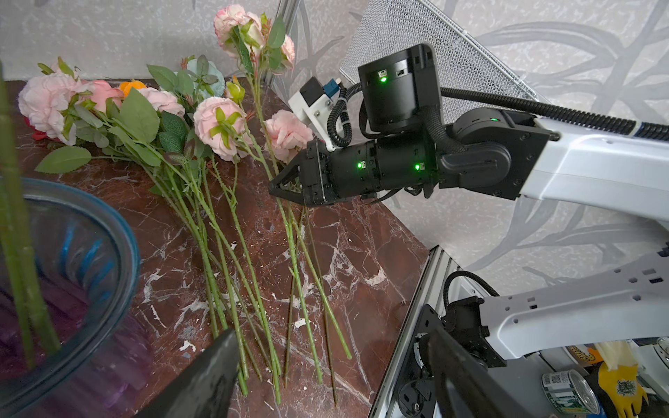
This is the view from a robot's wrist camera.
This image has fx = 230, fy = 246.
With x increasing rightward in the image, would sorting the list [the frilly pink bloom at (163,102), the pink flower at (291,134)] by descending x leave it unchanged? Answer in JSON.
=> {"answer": "no"}
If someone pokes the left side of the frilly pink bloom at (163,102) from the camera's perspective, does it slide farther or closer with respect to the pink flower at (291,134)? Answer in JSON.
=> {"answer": "closer"}
